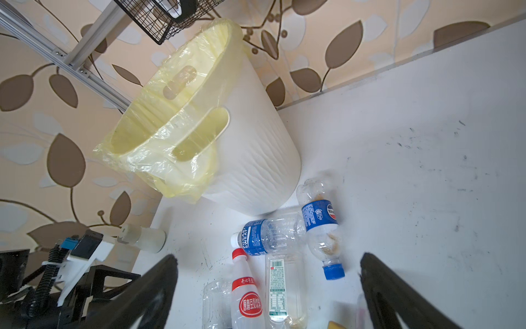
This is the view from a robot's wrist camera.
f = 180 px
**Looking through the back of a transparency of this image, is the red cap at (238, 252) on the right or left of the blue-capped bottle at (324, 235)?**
right

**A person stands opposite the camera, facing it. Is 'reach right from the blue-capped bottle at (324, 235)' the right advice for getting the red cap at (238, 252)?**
yes

